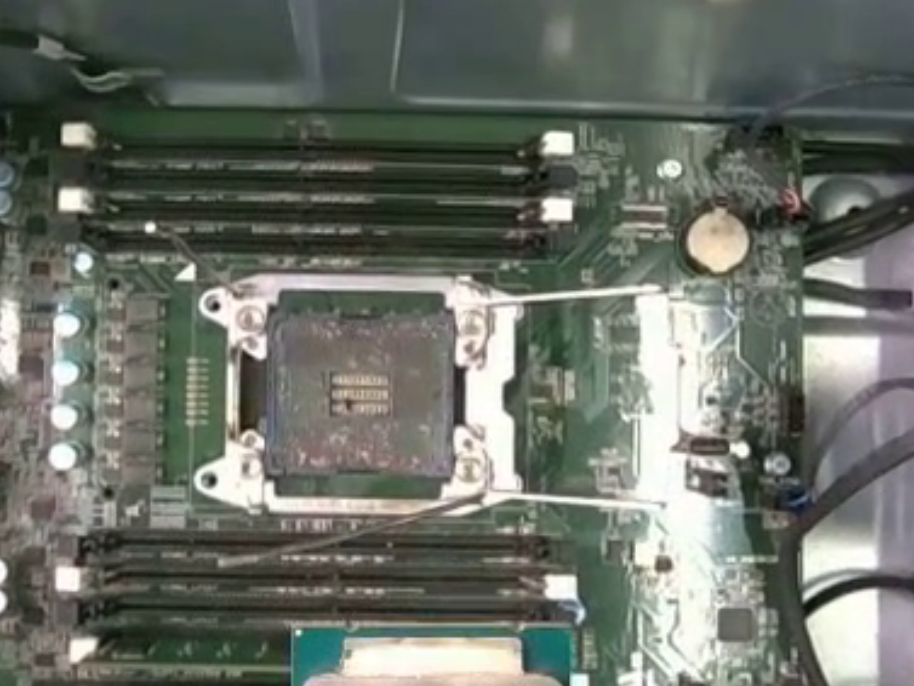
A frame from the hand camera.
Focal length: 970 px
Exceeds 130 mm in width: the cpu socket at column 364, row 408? No
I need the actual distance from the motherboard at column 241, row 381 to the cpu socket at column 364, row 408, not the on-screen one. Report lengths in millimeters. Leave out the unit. 40
